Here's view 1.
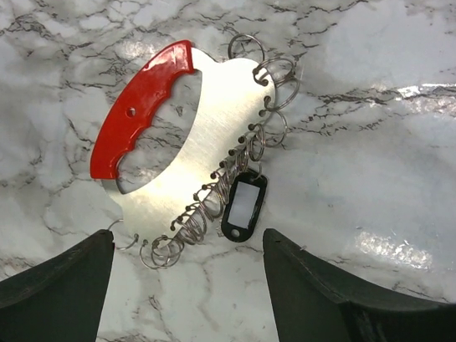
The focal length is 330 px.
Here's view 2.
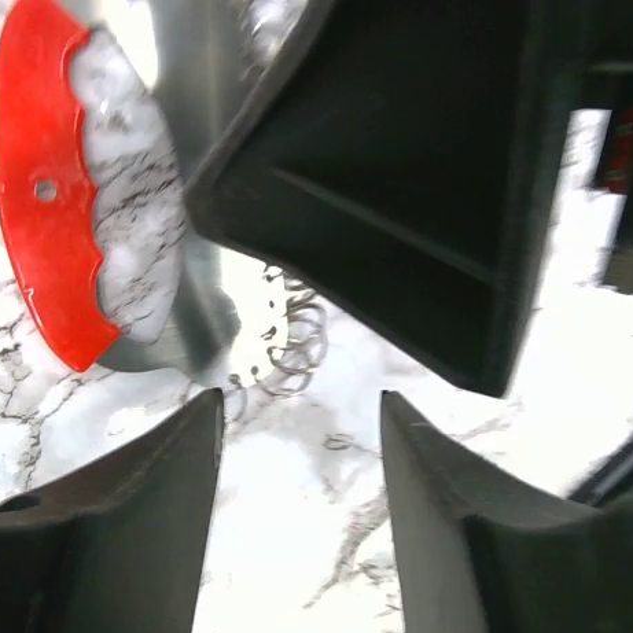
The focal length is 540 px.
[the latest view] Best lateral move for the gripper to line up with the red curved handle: left.
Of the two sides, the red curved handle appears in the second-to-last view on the left.
